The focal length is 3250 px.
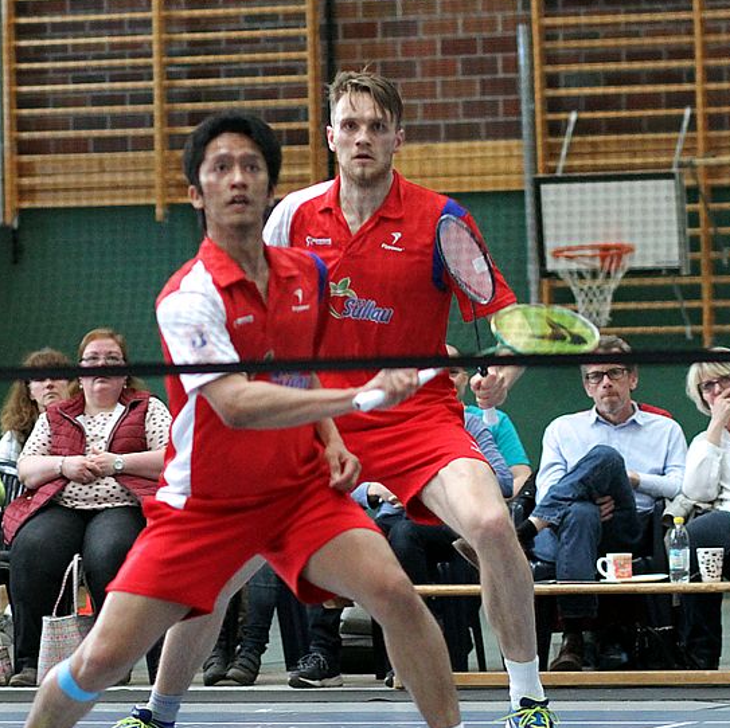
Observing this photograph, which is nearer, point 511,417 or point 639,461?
point 639,461

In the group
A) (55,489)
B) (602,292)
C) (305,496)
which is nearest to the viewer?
(305,496)

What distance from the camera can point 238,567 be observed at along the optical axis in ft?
23.7

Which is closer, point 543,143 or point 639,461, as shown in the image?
point 639,461

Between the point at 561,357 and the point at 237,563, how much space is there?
0.97m

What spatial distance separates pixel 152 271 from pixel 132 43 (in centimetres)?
288

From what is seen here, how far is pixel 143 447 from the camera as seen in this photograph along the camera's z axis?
1335 cm

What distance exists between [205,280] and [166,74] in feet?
48.0

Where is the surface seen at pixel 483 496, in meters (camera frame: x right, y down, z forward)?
(0.29, 0.33, 8.06)

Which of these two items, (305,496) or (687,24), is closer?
(305,496)

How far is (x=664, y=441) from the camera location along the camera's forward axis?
44.4 feet

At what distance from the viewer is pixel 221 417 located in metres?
6.83

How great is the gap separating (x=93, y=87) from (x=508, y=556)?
1360 centimetres

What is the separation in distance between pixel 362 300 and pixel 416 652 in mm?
1819

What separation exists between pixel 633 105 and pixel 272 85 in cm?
238

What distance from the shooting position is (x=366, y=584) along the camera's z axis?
695cm

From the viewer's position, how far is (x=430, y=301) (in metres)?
8.79

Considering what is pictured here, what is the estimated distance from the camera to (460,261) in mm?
8778

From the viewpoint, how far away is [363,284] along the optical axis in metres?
8.73

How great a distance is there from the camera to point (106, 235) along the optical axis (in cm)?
2027

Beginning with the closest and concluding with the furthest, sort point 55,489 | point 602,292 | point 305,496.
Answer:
point 305,496 < point 55,489 < point 602,292

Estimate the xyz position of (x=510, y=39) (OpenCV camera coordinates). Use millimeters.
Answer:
(951, -2126, 21238)

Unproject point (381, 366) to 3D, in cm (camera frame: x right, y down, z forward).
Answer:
(3, 0, 664)
